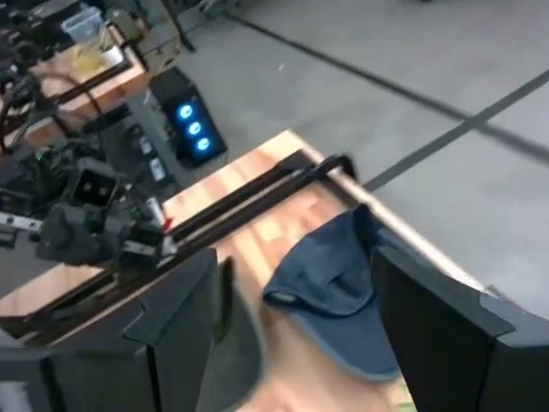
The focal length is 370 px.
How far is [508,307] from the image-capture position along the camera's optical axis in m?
0.069

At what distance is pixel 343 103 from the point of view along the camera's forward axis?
245.7 centimetres

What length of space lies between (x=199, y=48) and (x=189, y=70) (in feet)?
1.780

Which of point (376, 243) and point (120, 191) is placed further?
point (376, 243)

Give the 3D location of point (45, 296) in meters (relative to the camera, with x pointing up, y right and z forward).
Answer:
(-0.173, -0.438, 0.697)

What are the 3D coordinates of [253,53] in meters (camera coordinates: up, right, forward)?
(1.461, -0.204, 3.543)

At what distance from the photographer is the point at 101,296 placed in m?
0.633

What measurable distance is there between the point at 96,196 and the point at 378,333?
1.233 feet

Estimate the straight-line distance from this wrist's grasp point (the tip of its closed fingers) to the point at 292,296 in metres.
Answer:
0.403

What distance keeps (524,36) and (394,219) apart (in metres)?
2.480

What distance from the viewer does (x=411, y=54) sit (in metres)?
2.613

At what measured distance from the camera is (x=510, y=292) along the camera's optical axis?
1285 millimetres

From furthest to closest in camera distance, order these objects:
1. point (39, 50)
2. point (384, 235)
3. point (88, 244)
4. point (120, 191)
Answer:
point (39, 50) > point (384, 235) > point (120, 191) > point (88, 244)

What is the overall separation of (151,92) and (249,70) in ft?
4.193

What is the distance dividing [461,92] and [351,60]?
0.956 meters

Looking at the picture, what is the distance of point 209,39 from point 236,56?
2.783 feet

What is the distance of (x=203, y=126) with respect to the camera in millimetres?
2265

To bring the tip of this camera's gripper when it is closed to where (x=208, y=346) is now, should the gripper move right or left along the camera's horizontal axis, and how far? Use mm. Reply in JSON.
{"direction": "left", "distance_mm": 25}

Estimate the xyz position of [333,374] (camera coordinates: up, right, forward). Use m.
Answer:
(-0.203, 0.071, 0.448)

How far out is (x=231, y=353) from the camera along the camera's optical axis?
48.8 centimetres

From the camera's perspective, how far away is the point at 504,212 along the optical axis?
150.8 centimetres

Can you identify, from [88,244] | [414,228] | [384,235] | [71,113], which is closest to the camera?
[88,244]

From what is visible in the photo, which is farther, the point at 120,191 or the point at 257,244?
the point at 257,244

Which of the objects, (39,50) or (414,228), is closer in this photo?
(414,228)

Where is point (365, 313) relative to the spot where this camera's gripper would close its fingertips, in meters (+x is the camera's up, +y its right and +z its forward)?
(-0.120, 0.109, 0.375)

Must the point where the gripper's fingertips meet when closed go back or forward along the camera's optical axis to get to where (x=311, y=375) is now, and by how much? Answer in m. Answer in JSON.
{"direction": "forward", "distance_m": 0.345}

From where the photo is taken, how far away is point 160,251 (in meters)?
0.476
